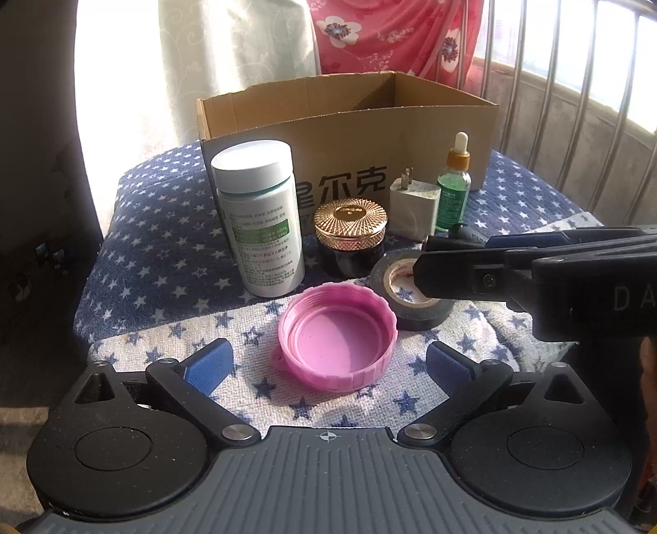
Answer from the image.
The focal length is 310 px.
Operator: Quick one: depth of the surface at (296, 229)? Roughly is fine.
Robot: Approximately 20cm
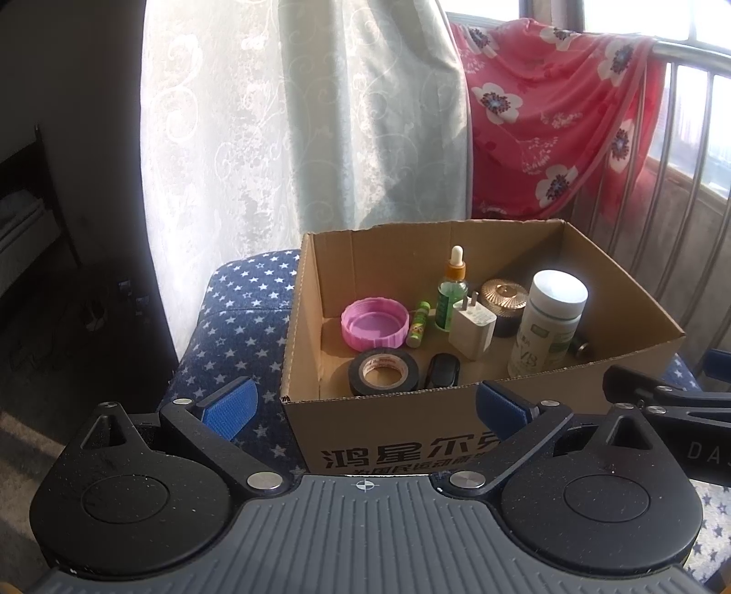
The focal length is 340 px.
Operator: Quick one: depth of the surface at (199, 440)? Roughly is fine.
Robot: Approximately 7cm
